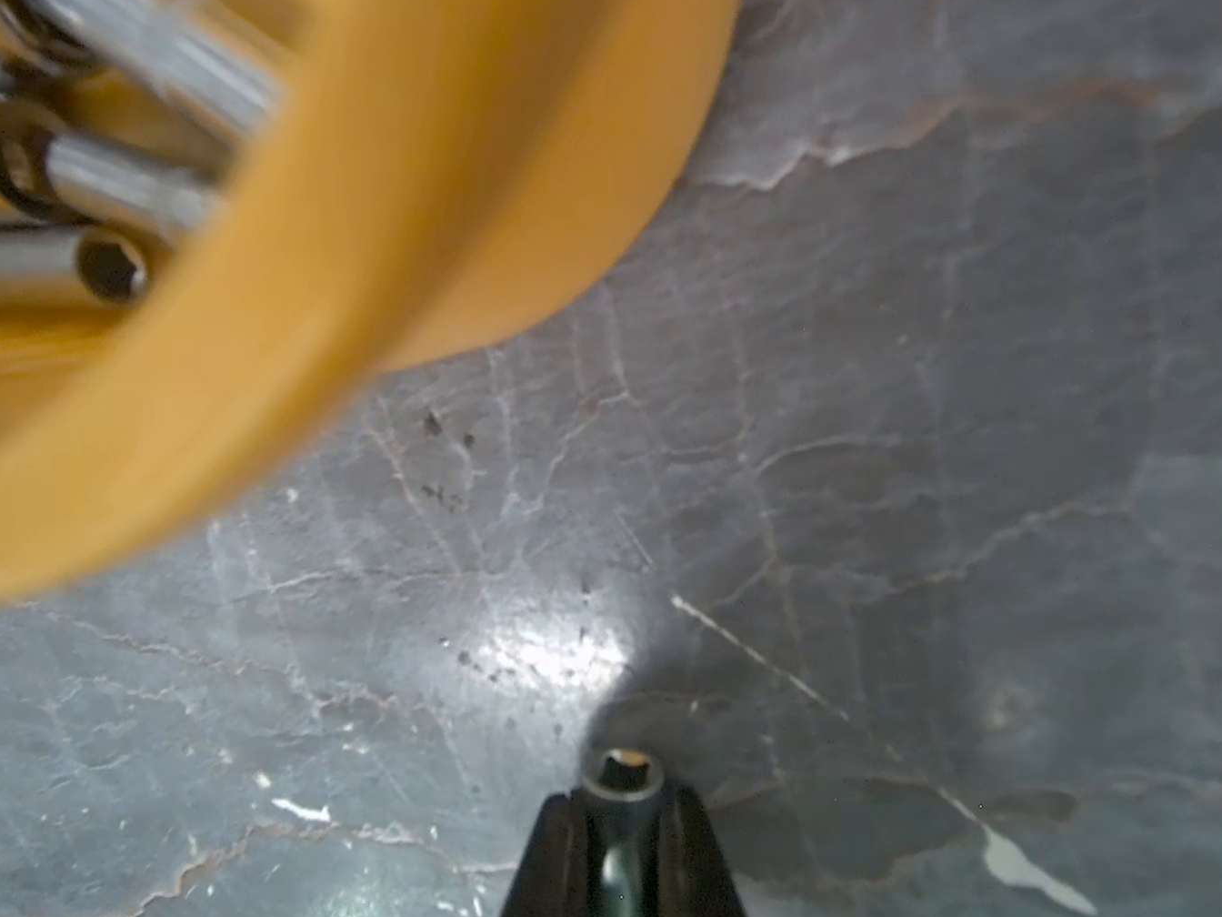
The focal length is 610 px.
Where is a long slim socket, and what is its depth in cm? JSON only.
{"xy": [113, 184], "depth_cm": 8.6}
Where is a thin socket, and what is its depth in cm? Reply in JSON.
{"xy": [34, 267], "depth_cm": 9.3}
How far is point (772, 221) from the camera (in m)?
0.076
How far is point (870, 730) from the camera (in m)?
0.085
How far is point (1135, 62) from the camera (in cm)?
6.3
